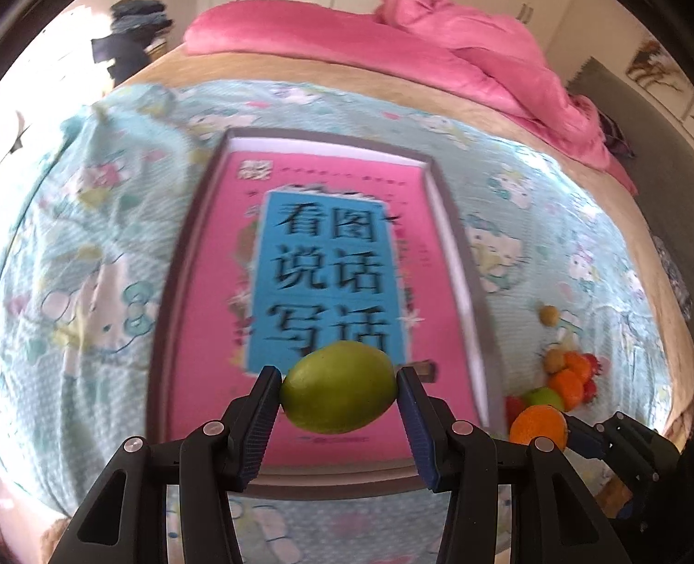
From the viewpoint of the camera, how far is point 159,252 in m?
0.191

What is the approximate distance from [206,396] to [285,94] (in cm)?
41.0

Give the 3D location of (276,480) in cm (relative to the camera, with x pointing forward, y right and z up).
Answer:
(13.0, -4.0, -11.3)

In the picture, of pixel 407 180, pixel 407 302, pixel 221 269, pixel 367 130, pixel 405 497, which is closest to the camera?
pixel 405 497

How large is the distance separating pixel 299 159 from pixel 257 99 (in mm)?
173

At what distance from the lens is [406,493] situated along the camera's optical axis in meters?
0.151

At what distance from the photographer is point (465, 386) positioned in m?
0.193

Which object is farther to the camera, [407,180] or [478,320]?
[407,180]

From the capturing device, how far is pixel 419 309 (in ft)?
0.715

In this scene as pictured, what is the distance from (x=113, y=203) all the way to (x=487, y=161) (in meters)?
0.510

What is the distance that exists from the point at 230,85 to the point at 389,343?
444 mm

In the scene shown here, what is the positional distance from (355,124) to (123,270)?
1.080ft

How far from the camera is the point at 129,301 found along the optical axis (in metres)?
0.168

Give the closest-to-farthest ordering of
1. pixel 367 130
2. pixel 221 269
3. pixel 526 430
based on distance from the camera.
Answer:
1. pixel 526 430
2. pixel 221 269
3. pixel 367 130

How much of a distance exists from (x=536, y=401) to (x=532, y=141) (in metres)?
0.685

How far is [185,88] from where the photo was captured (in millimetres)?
333

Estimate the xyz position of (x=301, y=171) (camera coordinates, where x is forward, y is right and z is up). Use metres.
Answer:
(0.267, -0.045, 0.111)

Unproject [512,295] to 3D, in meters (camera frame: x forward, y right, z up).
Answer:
(0.260, 0.171, -0.012)

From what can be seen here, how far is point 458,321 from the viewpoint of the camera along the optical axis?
0.221 meters

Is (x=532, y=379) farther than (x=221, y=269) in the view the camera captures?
Yes

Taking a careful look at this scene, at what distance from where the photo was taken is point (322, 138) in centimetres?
26.8

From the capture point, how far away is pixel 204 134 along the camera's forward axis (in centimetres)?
27.7
